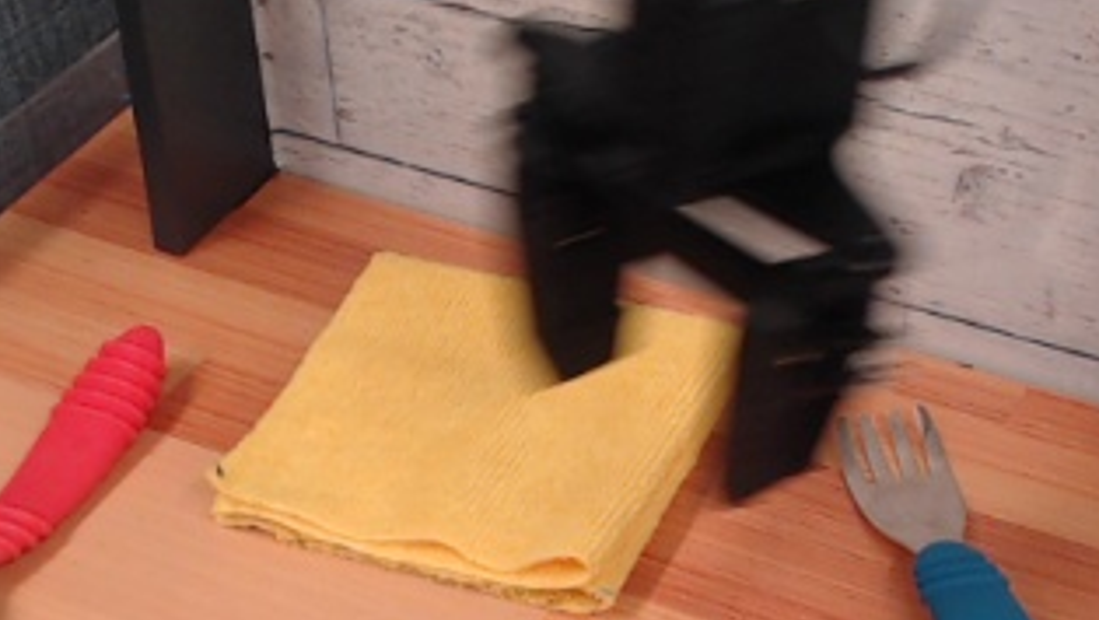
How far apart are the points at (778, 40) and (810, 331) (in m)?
0.05
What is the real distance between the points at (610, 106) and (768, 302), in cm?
5.1
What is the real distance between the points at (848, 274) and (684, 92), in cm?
4.4
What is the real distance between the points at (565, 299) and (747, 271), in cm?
5.3
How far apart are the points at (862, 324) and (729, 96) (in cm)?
4.6
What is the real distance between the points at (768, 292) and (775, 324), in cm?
0.6
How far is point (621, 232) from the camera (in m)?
0.44
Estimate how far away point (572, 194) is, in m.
0.42
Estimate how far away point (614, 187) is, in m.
0.42
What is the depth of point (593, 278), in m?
0.44
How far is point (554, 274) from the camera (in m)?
0.43
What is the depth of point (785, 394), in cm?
39.0
